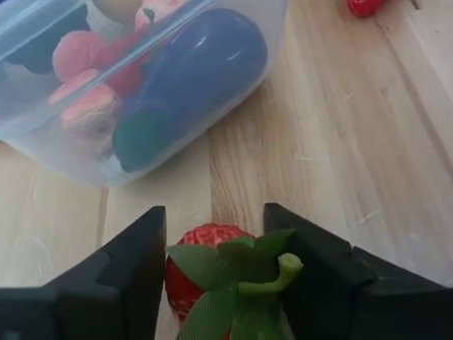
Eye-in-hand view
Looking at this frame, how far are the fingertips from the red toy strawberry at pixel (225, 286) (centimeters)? 3.1
